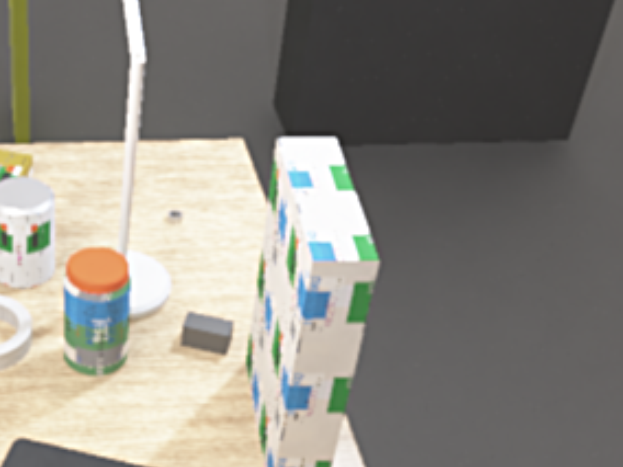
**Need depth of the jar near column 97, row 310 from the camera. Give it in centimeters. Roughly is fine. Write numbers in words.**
One hundred ten centimetres

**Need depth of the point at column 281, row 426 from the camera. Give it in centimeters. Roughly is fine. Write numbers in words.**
One hundred one centimetres

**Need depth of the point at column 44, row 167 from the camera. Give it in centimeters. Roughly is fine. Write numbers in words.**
One hundred forty-six centimetres

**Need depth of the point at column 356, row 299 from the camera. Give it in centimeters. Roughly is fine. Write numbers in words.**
Ninety-three centimetres

